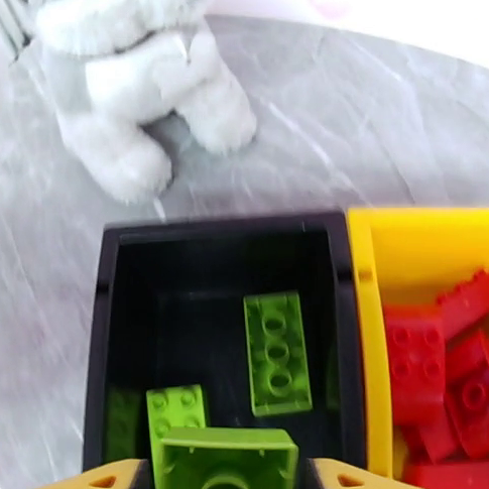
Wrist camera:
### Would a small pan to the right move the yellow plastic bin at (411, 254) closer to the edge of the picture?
No.

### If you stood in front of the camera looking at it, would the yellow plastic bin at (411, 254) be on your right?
No.

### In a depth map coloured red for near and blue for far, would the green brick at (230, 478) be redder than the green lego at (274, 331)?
Yes.

